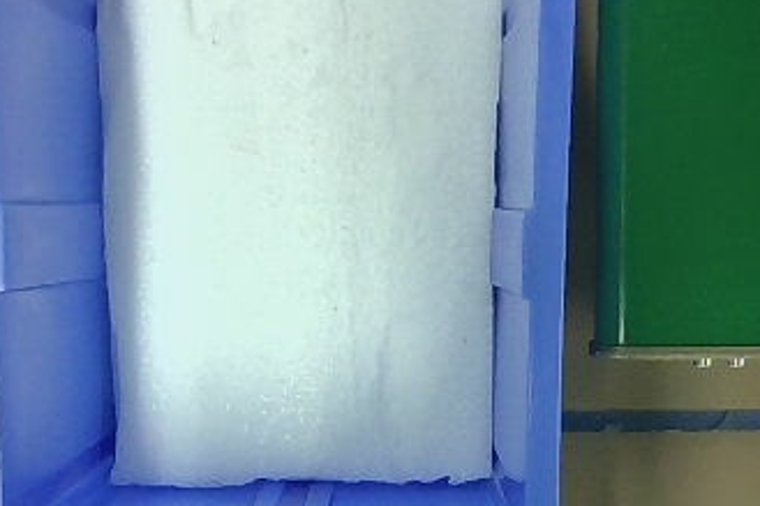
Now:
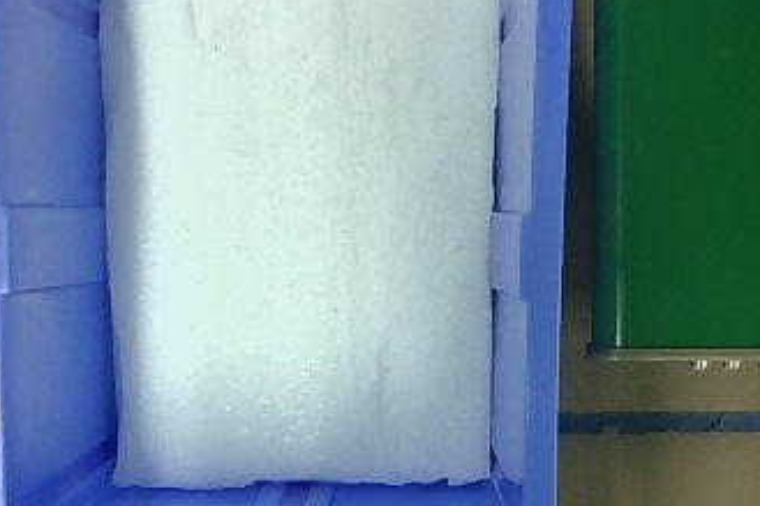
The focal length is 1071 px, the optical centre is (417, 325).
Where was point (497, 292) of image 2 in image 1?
[499, 289]
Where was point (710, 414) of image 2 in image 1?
[714, 413]
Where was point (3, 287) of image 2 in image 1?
out of view
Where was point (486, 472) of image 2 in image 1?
[487, 471]
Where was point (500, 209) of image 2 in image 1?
[501, 205]
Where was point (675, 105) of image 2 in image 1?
[679, 100]
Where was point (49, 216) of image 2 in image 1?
[46, 212]
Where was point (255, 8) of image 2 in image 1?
[254, 1]
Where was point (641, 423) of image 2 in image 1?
[643, 422]
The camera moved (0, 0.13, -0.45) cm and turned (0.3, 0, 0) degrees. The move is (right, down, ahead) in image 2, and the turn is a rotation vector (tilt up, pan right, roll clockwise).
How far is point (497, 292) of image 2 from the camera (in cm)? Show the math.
In image 1: (499, 289)
Lens distortion: small
With the camera's turn undone = (499, 289) rotated by (-0.3, 0, 0) degrees = (499, 295)
Shift in y = 295 - 292 = 3 px, too small to triangulate
Estimated depth: about 45.1 cm
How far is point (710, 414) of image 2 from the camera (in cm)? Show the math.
In image 1: (714, 413)
Lens distortion: small
With the camera's turn undone = (714, 413) rotated by (-0.3, 0, 0) degrees = (714, 419)
Shift in y = 419 - 414 = 5 px, too small to triangulate
Estimated depth: about 50.6 cm
